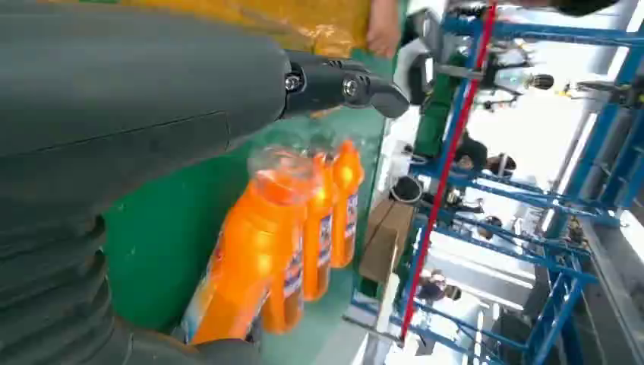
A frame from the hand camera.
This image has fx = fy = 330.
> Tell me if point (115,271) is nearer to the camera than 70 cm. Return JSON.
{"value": true}
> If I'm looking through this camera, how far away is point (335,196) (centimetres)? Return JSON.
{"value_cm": 55.5}
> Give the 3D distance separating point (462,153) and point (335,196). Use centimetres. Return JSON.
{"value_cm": 241.7}
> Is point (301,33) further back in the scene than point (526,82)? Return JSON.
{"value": false}
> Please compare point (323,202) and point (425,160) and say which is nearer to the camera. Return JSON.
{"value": "point (323,202)"}
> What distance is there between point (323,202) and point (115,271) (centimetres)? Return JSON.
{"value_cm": 29.9}
